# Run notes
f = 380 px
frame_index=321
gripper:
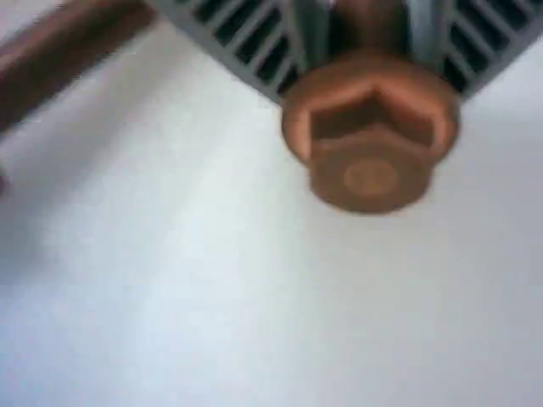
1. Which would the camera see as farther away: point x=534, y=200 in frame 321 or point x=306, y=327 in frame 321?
point x=306, y=327 in frame 321
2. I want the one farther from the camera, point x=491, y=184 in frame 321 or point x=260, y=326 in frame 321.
point x=260, y=326 in frame 321
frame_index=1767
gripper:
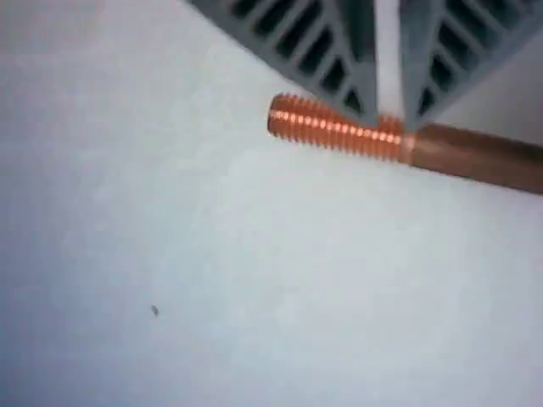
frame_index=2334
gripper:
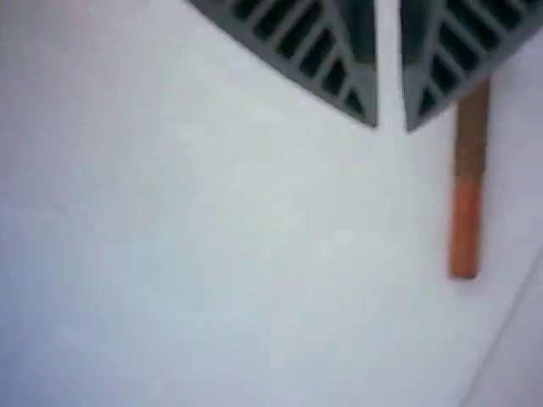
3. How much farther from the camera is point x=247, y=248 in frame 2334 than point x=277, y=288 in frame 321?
3.9in
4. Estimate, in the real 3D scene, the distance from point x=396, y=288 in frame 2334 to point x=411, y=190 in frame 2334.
2.8in
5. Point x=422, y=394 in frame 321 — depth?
7.4in
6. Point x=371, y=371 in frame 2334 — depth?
10.5in
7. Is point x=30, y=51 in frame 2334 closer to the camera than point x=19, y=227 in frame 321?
no
